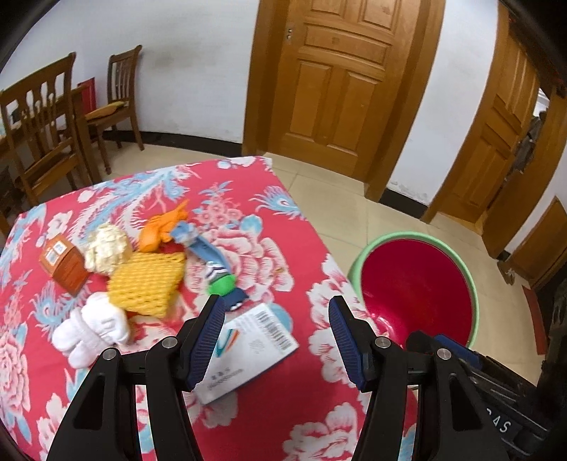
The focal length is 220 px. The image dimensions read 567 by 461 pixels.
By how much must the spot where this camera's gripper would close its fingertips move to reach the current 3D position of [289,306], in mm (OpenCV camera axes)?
(11, 26, 74)

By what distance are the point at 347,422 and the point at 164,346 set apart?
16.5cm

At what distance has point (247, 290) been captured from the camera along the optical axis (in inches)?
8.28

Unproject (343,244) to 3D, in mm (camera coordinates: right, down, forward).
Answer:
(321, 10, 1054)

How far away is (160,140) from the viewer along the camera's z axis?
4.889 feet

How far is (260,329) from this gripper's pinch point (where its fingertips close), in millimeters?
51

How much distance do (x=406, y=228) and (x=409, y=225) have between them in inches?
1.99

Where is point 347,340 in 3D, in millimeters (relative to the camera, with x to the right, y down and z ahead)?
(30, 42, 84)

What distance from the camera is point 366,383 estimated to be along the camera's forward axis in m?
0.06

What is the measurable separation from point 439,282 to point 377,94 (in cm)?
126.3

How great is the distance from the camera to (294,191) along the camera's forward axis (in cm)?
128.2

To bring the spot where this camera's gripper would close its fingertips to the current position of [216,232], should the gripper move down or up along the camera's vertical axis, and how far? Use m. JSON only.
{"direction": "up", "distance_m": 0.048}

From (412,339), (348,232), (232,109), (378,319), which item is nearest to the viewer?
(412,339)

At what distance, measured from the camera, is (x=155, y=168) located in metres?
1.30

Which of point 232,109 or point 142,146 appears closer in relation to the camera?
point 232,109

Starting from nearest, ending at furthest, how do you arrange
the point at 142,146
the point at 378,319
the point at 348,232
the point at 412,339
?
the point at 412,339 < the point at 378,319 < the point at 348,232 < the point at 142,146

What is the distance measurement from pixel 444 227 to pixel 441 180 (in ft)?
1.45

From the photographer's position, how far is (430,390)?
0.165 feet

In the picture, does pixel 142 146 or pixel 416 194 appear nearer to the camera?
pixel 416 194

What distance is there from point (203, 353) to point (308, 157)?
1.59 metres

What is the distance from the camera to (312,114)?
1280 mm

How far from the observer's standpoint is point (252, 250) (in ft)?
0.80

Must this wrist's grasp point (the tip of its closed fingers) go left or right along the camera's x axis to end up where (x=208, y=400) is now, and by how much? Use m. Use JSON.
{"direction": "left", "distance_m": 0.049}

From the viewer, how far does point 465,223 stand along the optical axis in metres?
1.46

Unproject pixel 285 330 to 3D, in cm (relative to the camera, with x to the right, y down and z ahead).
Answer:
(0.5, 7.1, 16.8)

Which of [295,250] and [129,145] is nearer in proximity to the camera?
[295,250]

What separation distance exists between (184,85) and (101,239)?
5.006ft
